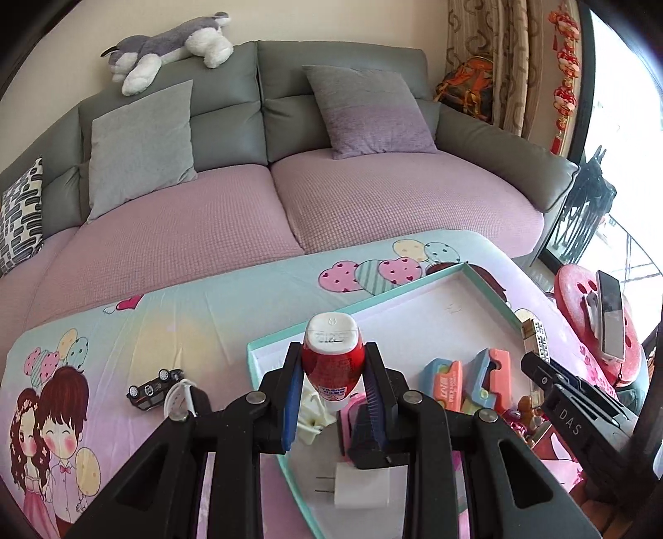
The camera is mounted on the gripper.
### Who's farther from the camera here, pixel (x=295, y=125) or pixel (x=331, y=302)?
pixel (x=295, y=125)

### Compare pixel (x=328, y=94) with pixel (x=483, y=390): which one is closer to the camera?
pixel (x=483, y=390)

### depth of pixel (x=146, y=239)
Roughly is fine.
about 42 centimetres

